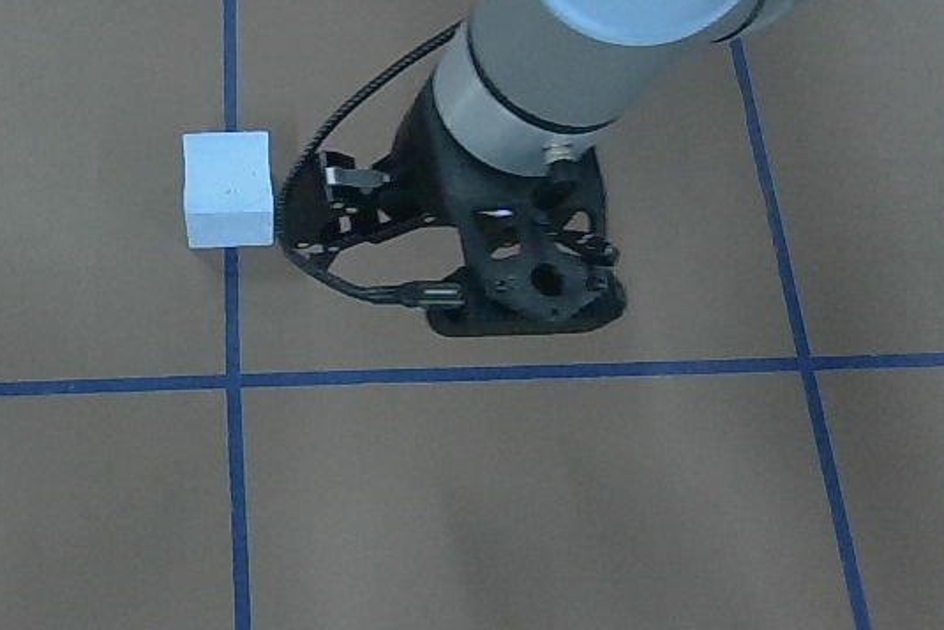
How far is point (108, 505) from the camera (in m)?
0.80
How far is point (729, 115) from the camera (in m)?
0.94
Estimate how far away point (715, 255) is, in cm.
88.9
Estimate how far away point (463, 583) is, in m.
0.79
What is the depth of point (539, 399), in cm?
84.1
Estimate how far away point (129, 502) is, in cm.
79.9
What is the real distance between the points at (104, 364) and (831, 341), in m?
0.52
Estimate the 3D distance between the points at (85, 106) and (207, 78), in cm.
9.4
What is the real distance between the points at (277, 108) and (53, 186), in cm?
17.7
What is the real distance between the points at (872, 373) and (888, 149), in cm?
18.5
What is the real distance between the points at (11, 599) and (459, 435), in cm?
31.0
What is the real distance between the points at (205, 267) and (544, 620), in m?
0.33
